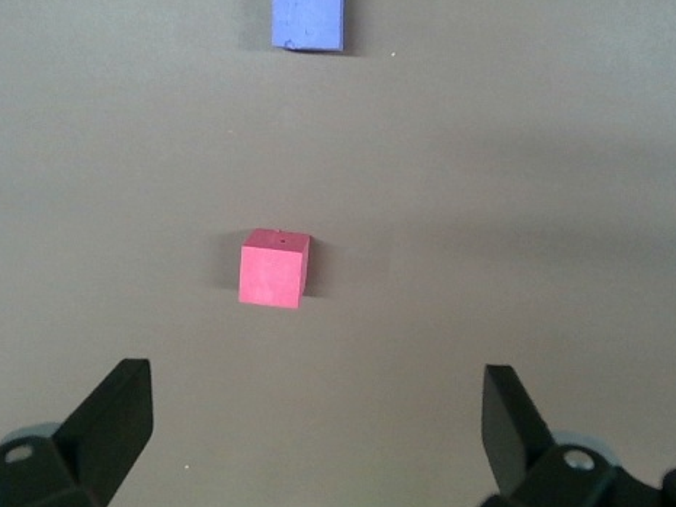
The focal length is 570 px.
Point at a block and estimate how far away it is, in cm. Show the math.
Pixel: (308, 6)
Edges: (272, 15), (342, 15)
Apparent size = 342 − 272 = 70 px
Physical size ≈ 6.2 cm
Distance from the camera = focal length × physical size / apparent size = 570 × 6.2 / 70 = 50.5 cm
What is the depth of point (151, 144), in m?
0.59
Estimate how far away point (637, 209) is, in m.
0.58
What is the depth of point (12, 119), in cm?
58.8
